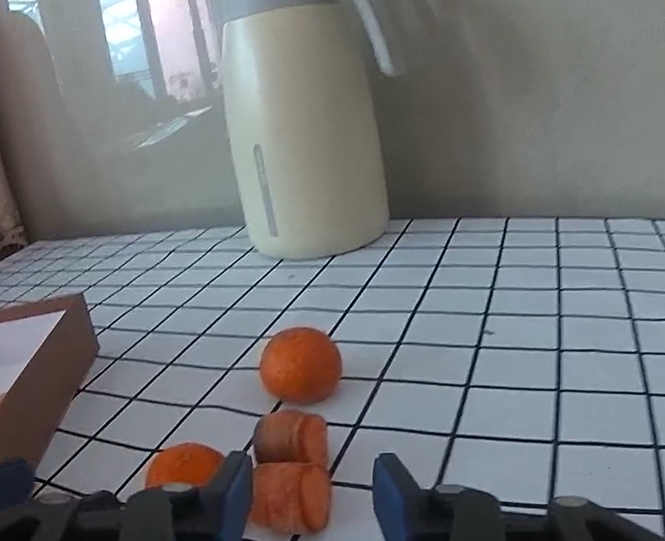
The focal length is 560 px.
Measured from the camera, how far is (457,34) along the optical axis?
0.49 m

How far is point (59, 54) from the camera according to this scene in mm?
669

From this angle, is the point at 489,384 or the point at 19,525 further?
the point at 489,384

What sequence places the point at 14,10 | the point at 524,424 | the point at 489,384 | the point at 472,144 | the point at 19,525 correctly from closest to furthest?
the point at 19,525
the point at 524,424
the point at 489,384
the point at 472,144
the point at 14,10

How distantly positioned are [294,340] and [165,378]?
105 millimetres

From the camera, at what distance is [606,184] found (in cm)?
49.2

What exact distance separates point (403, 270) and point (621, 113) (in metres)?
0.27

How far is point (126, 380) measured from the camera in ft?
1.11

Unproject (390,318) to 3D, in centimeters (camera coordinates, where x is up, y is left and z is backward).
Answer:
(-3.1, -3.7, -35.9)

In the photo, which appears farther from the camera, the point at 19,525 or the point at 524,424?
the point at 524,424

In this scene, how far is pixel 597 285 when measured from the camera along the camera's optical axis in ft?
1.18

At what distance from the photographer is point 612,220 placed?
47.1cm

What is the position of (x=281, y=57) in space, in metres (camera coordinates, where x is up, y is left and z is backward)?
(0.174, 0.040, -0.430)

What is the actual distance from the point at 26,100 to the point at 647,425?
845 millimetres

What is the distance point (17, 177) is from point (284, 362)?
0.72 meters

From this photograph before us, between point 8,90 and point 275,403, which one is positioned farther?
point 8,90

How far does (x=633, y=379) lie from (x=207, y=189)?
0.53 metres

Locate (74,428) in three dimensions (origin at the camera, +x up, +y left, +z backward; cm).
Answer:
(-8.9, 15.0, -29.1)

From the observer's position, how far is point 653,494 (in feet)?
0.60

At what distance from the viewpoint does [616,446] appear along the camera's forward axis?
0.21 meters

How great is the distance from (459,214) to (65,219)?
56.8cm

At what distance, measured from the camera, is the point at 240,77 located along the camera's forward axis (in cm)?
44.9

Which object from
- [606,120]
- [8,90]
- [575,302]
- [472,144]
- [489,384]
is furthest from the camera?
[8,90]
